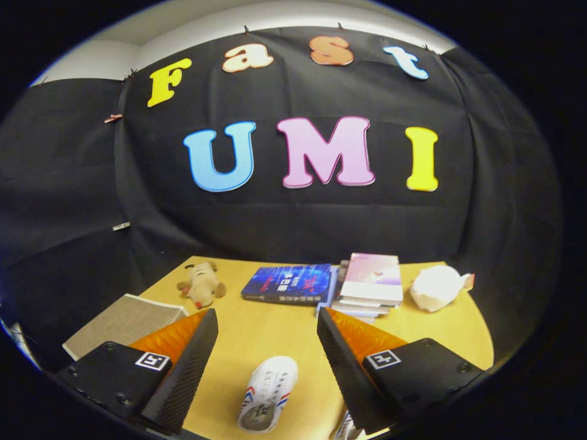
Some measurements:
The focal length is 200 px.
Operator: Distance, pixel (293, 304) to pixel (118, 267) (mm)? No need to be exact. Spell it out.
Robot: Nine hundred thirty millimetres
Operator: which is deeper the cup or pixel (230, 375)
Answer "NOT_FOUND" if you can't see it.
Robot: NOT_FOUND
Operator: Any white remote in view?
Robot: No
